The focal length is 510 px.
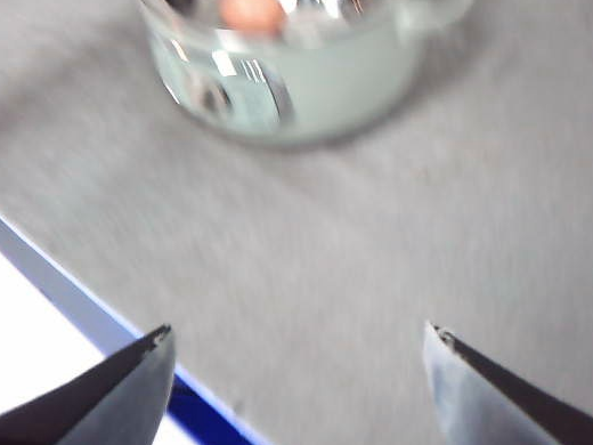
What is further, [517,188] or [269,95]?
[517,188]

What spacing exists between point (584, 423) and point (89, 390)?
0.281 feet

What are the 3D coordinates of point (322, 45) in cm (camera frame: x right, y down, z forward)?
(1.8, -12.1, 35.4)

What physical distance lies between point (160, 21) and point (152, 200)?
15.0 centimetres

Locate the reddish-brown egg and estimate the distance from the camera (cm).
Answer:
[252,7], 44.4 cm

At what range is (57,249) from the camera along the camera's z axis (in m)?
0.44

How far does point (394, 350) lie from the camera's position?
1.227 feet

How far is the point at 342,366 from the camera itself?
0.37 m

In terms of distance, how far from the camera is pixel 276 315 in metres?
0.40

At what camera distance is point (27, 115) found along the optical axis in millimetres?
516

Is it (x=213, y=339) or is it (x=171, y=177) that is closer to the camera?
(x=213, y=339)

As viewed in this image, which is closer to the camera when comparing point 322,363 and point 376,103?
point 322,363

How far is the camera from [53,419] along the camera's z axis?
0.08 metres

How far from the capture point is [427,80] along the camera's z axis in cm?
48.5

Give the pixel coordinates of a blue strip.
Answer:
(106,333)

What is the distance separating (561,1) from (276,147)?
0.32m

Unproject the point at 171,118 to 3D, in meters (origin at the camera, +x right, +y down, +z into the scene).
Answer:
(-0.119, -0.099, 0.497)

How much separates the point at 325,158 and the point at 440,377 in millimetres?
351

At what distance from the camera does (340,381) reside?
0.37 metres

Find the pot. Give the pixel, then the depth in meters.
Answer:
[301,81], 0.377 meters
